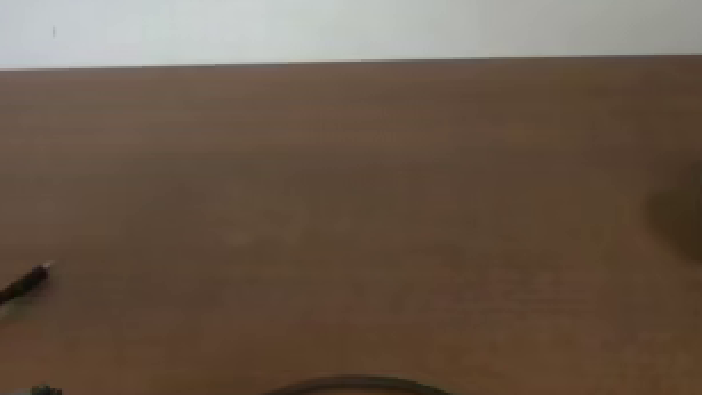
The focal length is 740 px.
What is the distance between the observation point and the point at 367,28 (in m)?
0.60

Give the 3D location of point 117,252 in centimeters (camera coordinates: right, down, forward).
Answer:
(-12.8, 3.0, 43.0)

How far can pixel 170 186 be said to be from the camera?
48.4 centimetres

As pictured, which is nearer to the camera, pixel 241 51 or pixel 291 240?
pixel 291 240

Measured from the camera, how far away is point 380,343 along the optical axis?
34.5 centimetres

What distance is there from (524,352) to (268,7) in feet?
1.25

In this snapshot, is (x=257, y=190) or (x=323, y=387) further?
(x=257, y=190)

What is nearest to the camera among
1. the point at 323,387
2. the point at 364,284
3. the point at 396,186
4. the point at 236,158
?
the point at 323,387

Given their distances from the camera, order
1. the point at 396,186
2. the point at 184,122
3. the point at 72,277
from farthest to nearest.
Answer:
the point at 184,122
the point at 396,186
the point at 72,277

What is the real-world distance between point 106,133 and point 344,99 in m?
0.17

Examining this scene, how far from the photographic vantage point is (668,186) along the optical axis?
424 millimetres

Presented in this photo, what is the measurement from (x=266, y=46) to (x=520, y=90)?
21.5 centimetres

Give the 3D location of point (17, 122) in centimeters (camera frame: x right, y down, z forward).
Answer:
(-25.1, -5.8, 58.7)

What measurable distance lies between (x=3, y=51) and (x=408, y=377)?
504 mm

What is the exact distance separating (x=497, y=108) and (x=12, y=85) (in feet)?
1.34

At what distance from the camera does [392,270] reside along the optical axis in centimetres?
38.8

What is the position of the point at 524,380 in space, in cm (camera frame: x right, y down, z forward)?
(7.5, 7.8, 31.6)

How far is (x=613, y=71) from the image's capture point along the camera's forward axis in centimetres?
56.1

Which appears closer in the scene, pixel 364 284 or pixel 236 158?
pixel 364 284

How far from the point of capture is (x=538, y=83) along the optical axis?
55.5 centimetres

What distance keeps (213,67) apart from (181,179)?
0.18 metres

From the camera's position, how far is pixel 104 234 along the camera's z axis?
0.45 metres

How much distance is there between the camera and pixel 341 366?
337 mm
